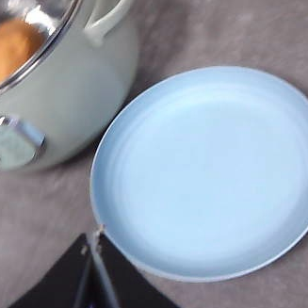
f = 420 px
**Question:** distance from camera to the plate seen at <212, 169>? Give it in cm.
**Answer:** 37.4 cm

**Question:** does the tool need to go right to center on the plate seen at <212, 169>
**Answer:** Yes

